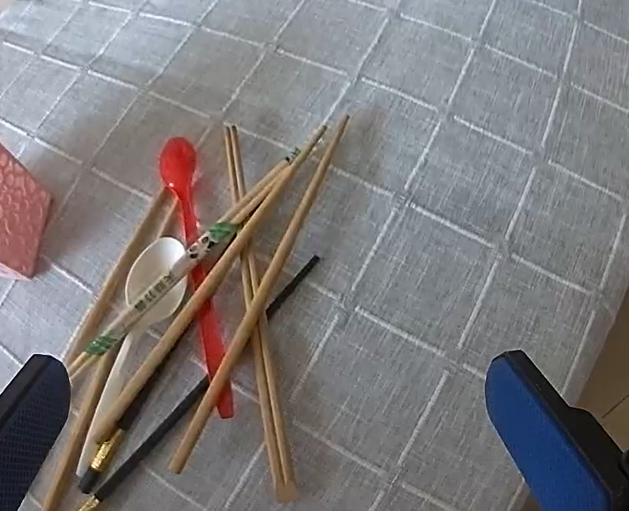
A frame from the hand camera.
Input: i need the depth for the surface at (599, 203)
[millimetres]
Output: 288
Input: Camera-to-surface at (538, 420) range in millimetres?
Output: 88
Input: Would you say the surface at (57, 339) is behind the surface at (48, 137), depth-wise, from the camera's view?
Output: No.
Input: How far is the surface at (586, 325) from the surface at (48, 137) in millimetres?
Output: 401
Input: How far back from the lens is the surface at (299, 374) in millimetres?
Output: 275
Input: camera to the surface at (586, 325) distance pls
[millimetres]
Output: 265
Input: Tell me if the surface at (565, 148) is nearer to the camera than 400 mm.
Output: Yes.
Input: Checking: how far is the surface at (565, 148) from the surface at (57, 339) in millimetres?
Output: 359
